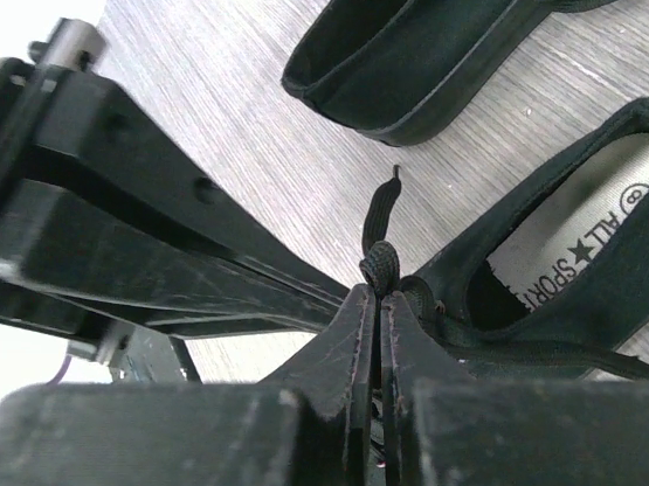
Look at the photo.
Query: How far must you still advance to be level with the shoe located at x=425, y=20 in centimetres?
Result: 13.2 cm
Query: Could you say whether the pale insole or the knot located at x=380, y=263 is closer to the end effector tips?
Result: the knot
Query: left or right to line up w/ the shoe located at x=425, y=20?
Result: right
